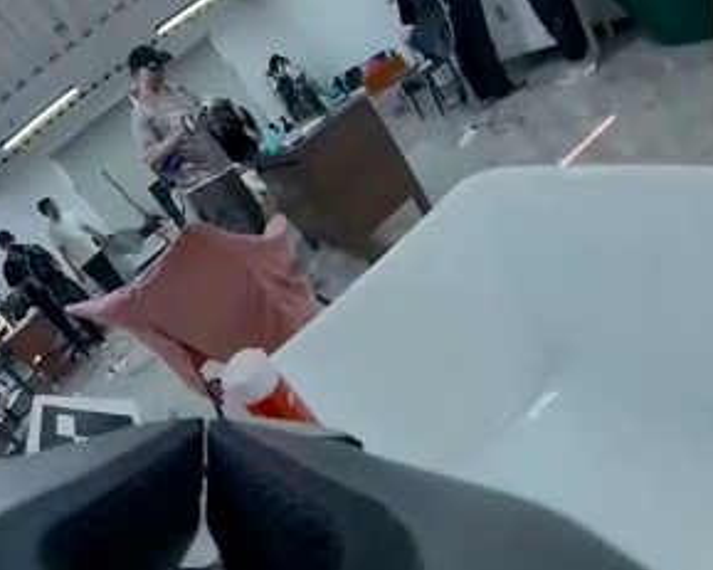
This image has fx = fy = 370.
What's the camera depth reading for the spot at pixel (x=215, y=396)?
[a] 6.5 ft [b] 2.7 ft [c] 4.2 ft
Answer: [c] 4.2 ft
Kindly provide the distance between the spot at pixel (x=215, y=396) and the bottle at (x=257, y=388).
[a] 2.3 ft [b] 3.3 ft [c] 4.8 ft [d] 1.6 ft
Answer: [b] 3.3 ft
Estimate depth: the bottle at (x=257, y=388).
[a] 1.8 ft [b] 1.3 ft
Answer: [b] 1.3 ft
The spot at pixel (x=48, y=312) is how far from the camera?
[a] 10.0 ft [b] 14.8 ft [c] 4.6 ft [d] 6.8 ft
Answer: [a] 10.0 ft
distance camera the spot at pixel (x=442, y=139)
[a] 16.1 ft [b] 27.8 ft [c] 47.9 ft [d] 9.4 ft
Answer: [d] 9.4 ft
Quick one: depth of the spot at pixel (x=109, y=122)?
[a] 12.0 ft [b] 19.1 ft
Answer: [a] 12.0 ft
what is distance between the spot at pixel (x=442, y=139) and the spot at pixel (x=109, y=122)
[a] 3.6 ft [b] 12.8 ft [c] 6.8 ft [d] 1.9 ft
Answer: [b] 12.8 ft
